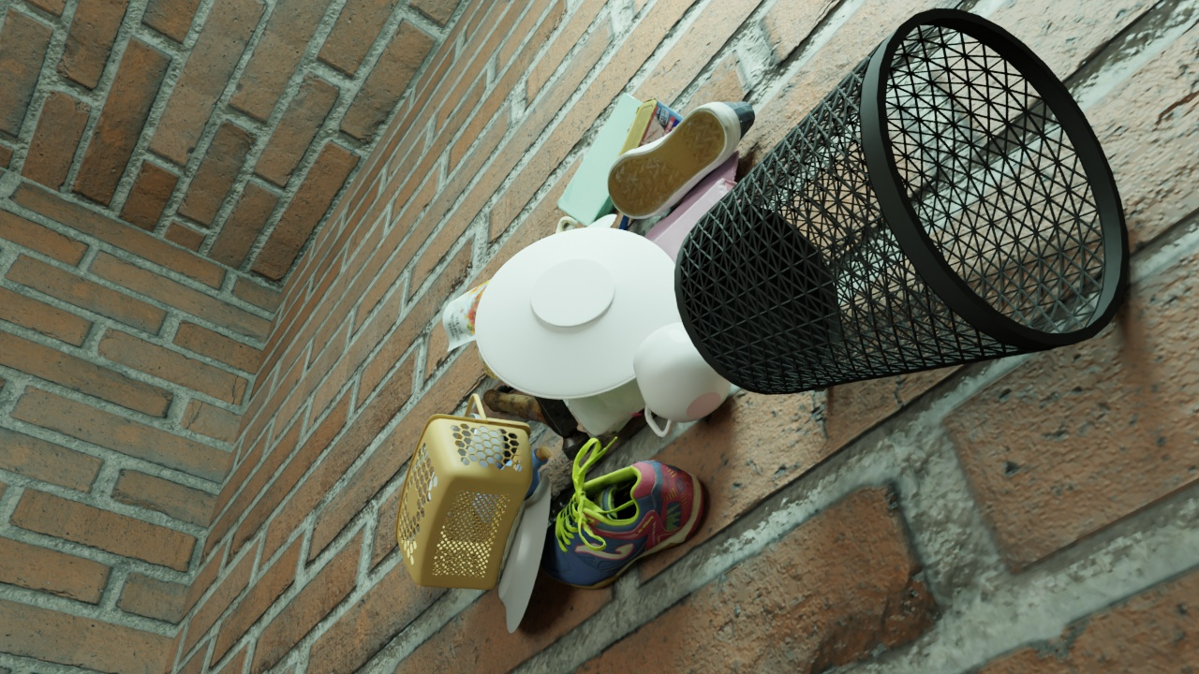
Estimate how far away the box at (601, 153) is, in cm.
122.1
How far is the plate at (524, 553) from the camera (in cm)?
95.5
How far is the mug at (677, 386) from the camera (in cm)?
82.6
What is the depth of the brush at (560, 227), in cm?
125.2
